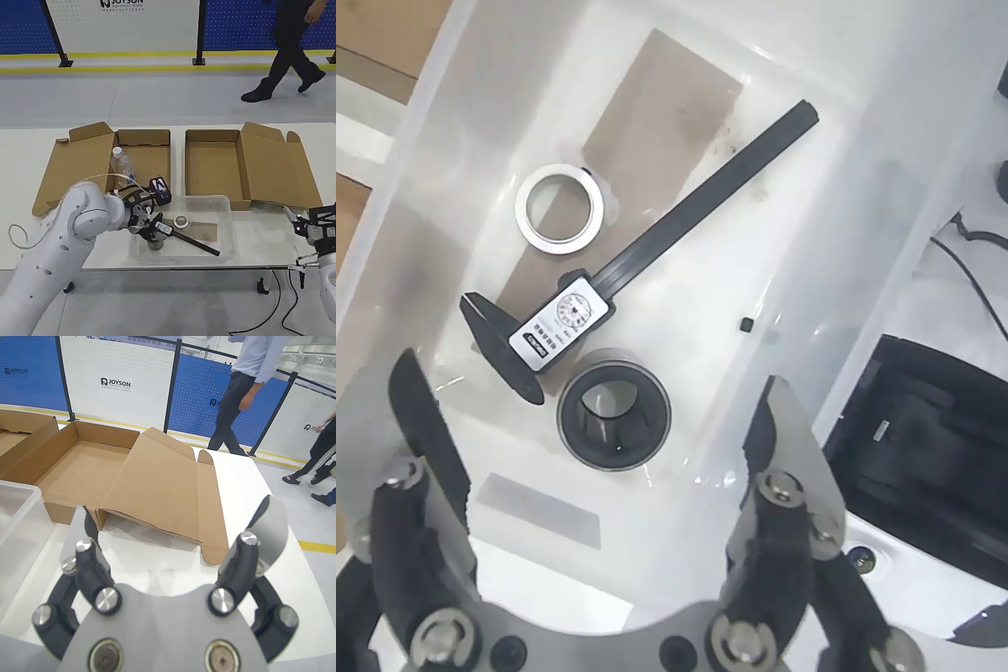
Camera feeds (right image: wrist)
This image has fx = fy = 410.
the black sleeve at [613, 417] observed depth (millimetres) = 224
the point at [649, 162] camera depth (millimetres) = 244
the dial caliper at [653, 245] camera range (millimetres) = 233
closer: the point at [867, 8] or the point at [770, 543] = point at [770, 543]
